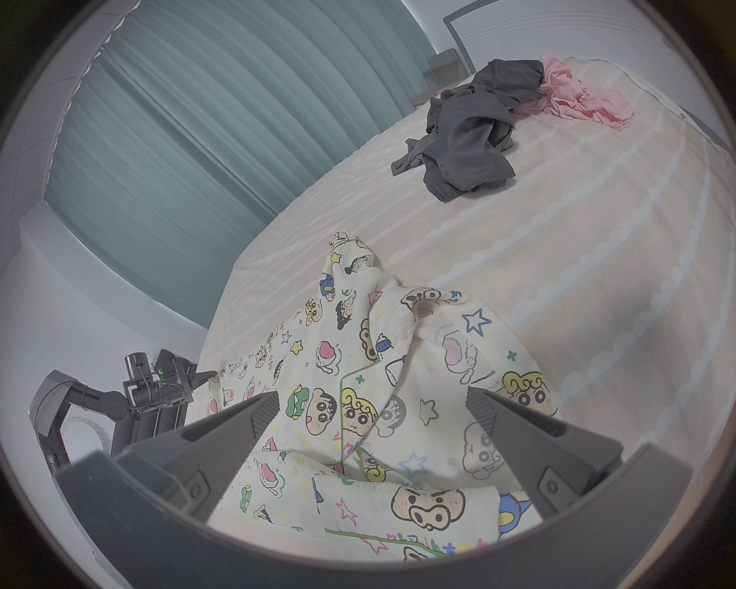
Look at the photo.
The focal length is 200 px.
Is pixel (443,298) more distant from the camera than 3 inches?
yep
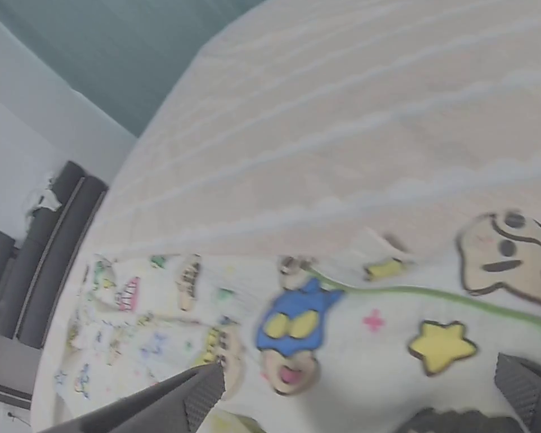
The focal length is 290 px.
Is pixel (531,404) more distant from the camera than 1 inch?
yep
